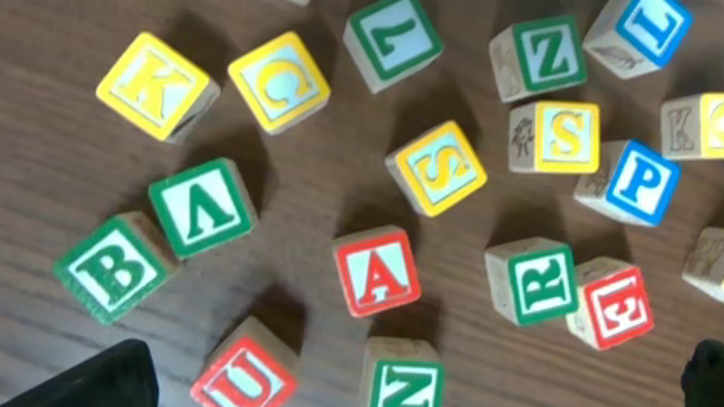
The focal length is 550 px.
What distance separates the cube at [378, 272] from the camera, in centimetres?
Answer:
22 cm
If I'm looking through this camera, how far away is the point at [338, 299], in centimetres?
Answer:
25 cm
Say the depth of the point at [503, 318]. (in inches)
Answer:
10 in
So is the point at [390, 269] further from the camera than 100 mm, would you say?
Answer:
yes
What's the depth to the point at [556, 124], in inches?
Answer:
9 in
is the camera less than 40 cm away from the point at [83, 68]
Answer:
yes
